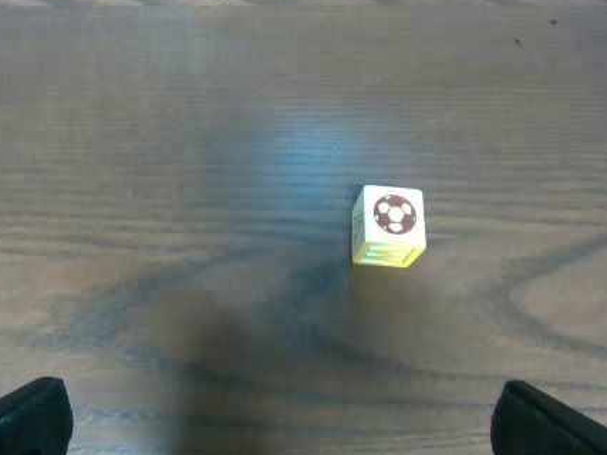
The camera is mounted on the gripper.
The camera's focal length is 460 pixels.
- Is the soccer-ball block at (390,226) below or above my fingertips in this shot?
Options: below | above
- above
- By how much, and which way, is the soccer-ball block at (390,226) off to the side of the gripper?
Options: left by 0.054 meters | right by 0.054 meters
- right by 0.054 meters
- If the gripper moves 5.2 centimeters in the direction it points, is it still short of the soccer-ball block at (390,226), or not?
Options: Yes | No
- Yes
